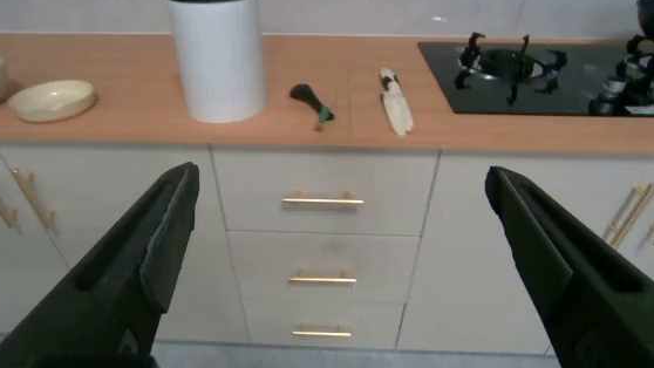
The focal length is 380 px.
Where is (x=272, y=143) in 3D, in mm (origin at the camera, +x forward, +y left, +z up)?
(602, 86, 63)

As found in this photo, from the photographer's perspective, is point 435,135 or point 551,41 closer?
point 435,135

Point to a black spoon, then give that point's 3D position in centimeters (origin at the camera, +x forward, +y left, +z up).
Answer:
[305, 95], at (68.8, 3.9, 15.8)

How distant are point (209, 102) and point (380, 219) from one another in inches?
14.50

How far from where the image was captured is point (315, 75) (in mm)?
804

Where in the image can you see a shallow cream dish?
(52,99)

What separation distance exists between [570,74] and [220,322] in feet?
3.235

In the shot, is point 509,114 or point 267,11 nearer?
point 509,114

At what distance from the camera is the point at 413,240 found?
0.759 m

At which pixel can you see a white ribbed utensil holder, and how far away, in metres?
(218,50), 0.562 metres

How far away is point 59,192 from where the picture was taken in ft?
2.346

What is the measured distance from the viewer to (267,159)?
0.640 m

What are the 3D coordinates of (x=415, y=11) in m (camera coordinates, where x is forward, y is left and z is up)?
(1.017, -0.233, 0.456)

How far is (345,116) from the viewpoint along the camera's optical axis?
0.656 metres

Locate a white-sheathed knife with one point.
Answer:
(396,102)

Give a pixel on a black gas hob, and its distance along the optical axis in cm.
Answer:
[553,69], 82.3 cm

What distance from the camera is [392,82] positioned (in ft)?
2.412

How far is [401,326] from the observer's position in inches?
37.26

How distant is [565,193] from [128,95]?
32.19 inches

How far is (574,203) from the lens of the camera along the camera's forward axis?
0.699 meters

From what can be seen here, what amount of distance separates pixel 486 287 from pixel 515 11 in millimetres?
719
